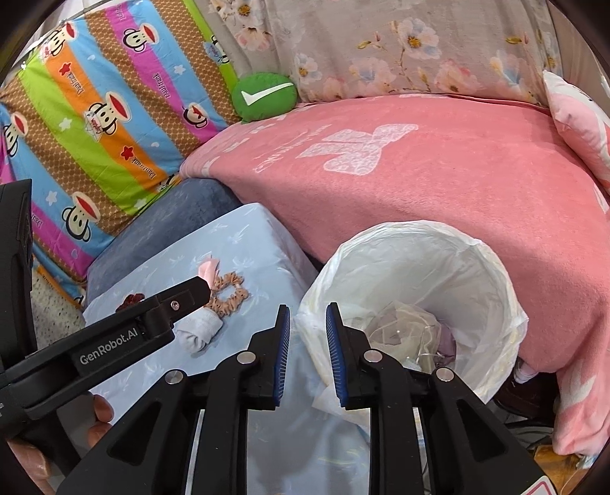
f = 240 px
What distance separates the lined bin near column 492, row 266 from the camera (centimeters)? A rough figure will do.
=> About 22 cm
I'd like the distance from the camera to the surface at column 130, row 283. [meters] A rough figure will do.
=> About 0.49 m
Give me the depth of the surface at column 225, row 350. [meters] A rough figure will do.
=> About 0.28 m
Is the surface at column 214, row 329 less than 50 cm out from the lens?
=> Yes
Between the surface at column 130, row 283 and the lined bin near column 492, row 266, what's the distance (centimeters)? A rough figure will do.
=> About 74 cm
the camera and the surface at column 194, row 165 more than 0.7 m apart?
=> Yes
